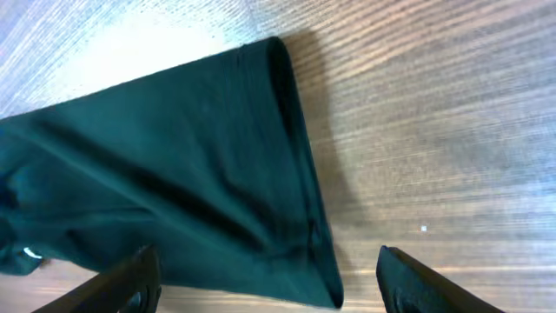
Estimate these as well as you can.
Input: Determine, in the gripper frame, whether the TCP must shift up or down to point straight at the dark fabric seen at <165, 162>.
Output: down
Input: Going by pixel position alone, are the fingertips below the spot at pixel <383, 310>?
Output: no
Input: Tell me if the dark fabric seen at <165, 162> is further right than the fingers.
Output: no
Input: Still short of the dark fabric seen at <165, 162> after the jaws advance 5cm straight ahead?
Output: yes
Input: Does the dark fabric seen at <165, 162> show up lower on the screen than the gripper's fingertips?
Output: no
